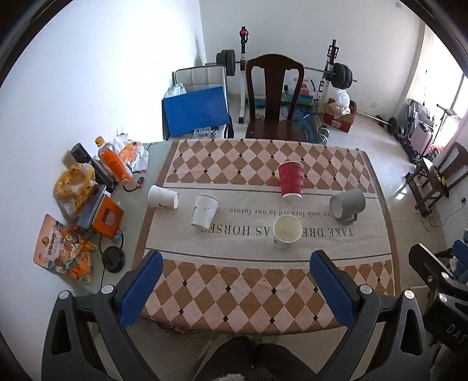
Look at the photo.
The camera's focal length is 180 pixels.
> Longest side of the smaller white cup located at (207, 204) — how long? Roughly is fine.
about 98 mm
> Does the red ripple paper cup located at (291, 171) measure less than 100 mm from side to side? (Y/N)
Y
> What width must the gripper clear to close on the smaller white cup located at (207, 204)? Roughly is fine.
about 62 mm
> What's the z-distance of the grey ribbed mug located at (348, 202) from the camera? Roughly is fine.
about 468 mm
